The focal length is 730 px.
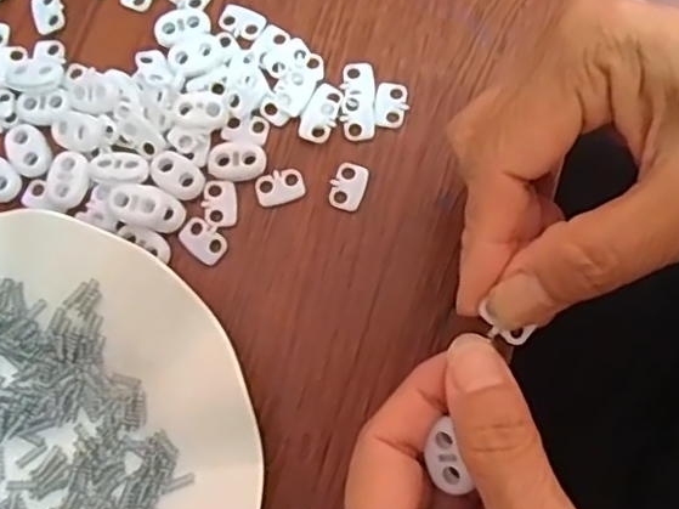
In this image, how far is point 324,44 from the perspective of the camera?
301 millimetres

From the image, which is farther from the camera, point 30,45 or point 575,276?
point 30,45

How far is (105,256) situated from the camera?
0.871 feet

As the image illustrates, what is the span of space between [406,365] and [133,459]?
10.2 centimetres

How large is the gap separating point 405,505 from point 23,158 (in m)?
0.200

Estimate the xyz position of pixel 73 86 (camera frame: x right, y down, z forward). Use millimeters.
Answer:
(-107, -67, 295)

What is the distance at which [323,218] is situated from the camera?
0.286m

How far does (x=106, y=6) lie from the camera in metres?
0.310

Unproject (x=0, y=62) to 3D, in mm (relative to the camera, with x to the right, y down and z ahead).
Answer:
(-139, -79, 303)

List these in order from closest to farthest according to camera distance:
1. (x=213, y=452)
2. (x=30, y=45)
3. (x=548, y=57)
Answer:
(x=548, y=57)
(x=213, y=452)
(x=30, y=45)

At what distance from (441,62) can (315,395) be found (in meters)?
0.143

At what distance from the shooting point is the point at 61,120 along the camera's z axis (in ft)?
0.953

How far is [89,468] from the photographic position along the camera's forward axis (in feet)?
0.857

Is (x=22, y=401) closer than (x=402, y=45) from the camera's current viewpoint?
Yes

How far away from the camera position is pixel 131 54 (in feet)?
0.990

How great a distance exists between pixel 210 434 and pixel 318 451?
0.041 meters

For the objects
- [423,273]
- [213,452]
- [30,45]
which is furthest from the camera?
[30,45]

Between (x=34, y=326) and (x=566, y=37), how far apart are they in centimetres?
20.6

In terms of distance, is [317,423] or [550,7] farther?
[550,7]

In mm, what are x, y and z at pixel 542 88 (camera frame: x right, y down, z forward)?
(52, -43, 186)

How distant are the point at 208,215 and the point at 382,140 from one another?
7.5cm

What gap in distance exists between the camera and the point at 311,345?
277 millimetres

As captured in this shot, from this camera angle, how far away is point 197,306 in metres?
0.257
